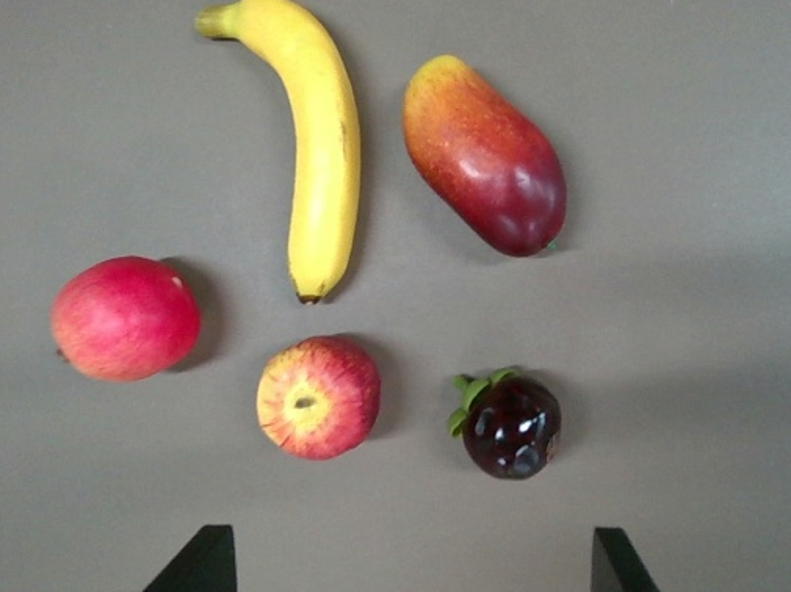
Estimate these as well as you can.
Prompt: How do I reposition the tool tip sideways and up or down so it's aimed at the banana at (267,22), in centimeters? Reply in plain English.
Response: Move the gripper 9.7 cm to the left and 22.4 cm up.

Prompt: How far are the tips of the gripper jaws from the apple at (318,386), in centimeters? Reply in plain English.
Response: That's about 18.7 cm.

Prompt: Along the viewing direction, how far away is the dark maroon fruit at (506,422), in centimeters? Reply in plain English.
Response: Approximately 33.7 cm.

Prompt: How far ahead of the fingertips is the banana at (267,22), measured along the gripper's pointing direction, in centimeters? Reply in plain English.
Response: About 20.5 cm, forward only.

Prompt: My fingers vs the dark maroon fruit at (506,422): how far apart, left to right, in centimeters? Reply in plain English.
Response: Probably 4.1 cm to the right.

